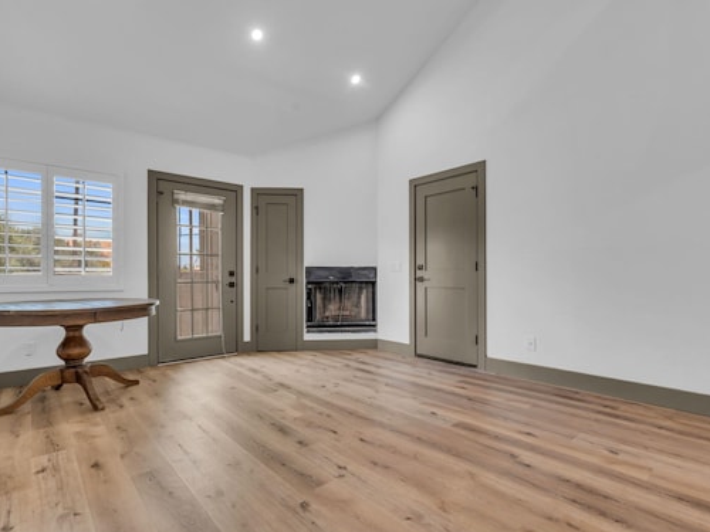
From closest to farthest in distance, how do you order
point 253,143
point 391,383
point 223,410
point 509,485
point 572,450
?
1. point 509,485
2. point 572,450
3. point 223,410
4. point 391,383
5. point 253,143

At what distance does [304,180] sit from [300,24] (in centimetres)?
186

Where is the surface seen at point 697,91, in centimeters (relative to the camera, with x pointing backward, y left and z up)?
(-285, -241, 123)

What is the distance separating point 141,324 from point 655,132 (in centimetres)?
497

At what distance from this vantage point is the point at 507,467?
6.46ft

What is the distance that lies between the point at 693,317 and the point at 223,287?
4.53 m

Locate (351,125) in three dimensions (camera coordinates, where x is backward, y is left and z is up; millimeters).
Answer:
(-5351, 56, 1880)

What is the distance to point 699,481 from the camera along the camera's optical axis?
1.84 metres

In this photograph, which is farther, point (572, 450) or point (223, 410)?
point (223, 410)

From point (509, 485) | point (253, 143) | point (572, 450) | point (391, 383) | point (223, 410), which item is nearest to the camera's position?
point (509, 485)

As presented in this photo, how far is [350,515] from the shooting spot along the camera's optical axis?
5.08 ft

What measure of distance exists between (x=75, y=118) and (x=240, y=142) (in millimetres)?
1630

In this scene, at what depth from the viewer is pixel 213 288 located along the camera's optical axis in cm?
478

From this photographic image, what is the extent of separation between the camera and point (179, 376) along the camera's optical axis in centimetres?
382

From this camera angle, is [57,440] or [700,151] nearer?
[57,440]

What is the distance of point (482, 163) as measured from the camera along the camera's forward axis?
414 cm

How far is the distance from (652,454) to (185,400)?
3.10m

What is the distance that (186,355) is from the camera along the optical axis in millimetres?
4505

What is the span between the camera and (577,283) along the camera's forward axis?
3419 millimetres

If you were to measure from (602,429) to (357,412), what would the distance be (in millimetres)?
1593

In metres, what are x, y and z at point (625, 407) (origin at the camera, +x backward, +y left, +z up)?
(-2.91, -2.00, -1.06)

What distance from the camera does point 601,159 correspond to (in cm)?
329

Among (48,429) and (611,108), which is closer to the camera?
(48,429)
